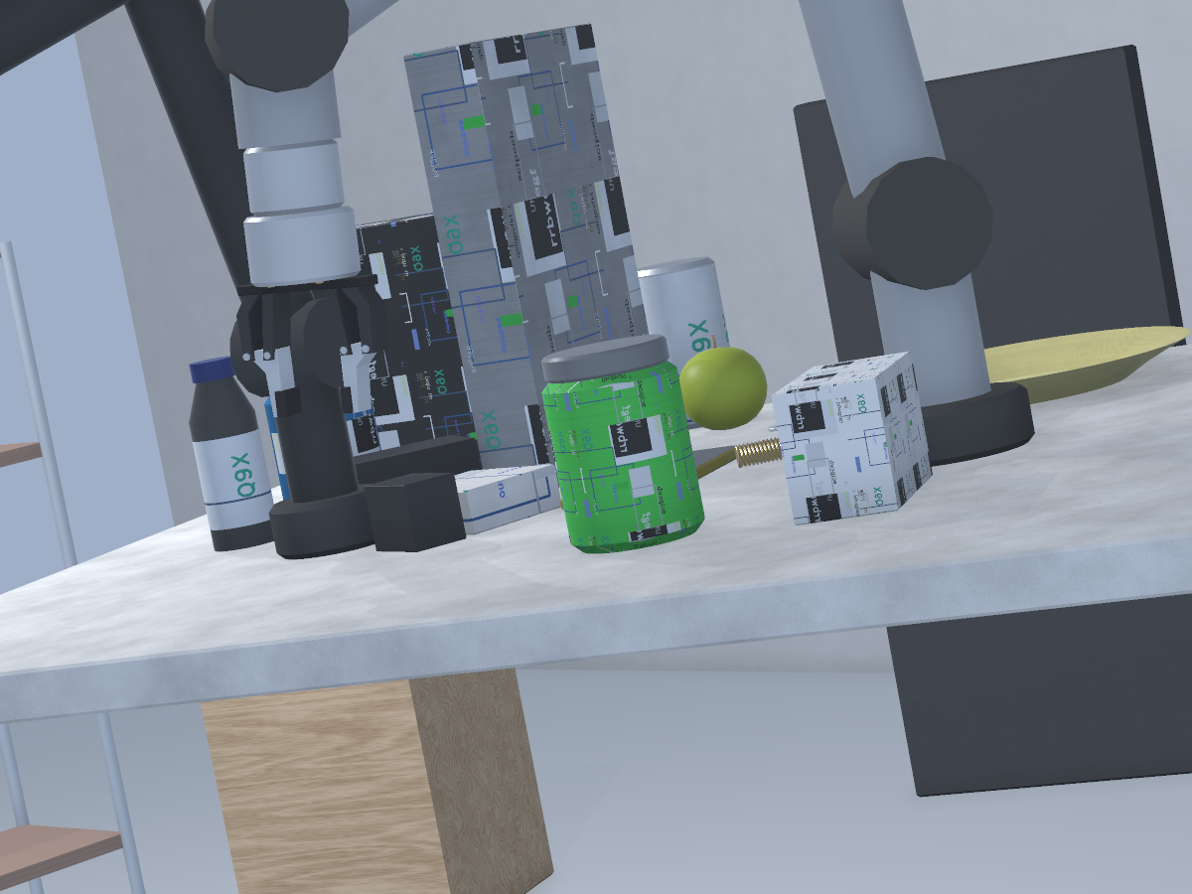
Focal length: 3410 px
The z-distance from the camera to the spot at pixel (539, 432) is 7.6 feet.
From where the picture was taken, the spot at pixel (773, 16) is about 19.1 feet away.
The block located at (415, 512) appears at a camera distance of 7.0 feet.
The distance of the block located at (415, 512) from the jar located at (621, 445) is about 0.7 feet.
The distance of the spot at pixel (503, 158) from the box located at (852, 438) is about 1.6 feet.
